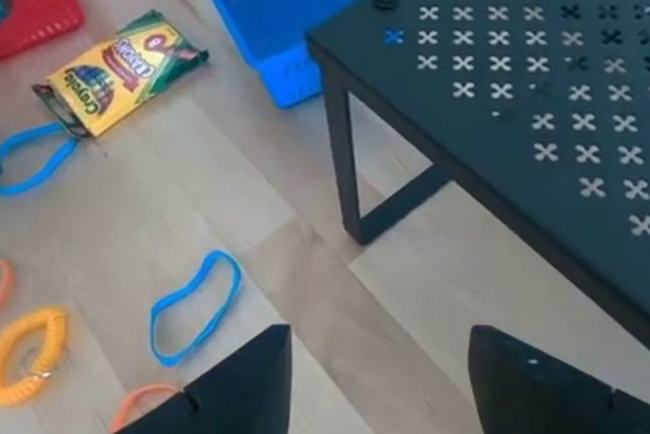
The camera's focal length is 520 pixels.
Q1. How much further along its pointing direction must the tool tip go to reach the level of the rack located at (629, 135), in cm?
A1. Roughly 5.2 cm.

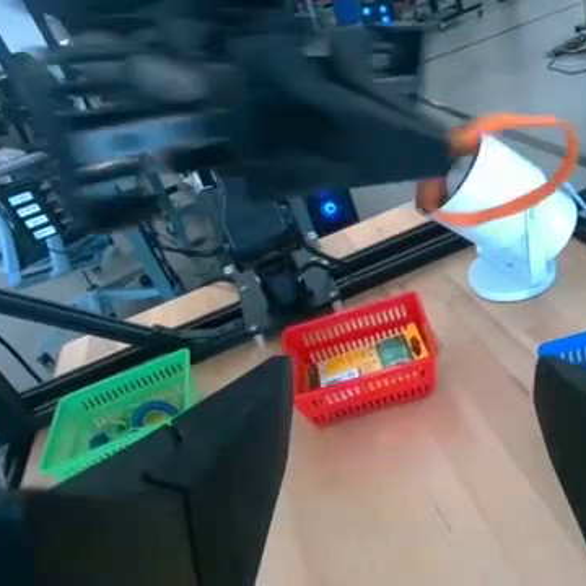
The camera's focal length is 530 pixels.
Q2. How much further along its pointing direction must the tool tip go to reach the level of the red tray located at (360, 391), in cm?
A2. Roughly 34.0 cm.

